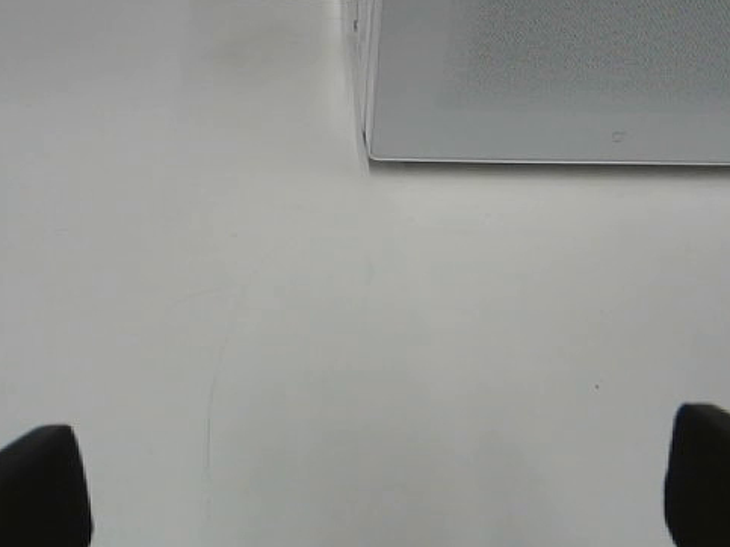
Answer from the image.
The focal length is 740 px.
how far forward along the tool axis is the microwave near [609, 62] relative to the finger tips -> Approx. 405 mm.
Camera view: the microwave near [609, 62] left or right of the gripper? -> Right.
